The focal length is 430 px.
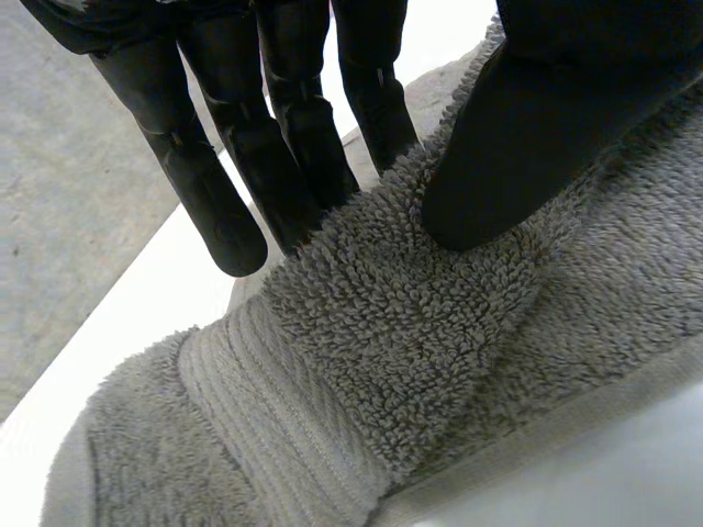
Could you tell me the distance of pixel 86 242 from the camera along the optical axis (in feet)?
1.652

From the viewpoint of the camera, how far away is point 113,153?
516 mm

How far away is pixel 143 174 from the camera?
1.765 ft

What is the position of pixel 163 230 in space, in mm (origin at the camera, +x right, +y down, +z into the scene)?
(-233, -46, 530)

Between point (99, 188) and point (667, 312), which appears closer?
point (667, 312)

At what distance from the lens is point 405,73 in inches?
11.64

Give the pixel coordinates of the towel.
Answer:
(441, 362)

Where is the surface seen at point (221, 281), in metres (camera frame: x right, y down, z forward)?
(-0.089, 0.010, 0.292)

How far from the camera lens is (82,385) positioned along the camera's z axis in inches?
13.85

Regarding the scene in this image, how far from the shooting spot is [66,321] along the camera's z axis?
49.6cm

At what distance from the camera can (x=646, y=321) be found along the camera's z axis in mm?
99

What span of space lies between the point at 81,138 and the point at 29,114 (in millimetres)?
52

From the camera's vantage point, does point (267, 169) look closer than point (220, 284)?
Yes

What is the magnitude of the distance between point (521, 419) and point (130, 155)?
558mm

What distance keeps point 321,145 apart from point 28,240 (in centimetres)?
48.0

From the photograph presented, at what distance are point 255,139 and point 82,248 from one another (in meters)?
0.473

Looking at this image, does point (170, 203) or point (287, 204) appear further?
point (170, 203)

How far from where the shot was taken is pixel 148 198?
543 millimetres
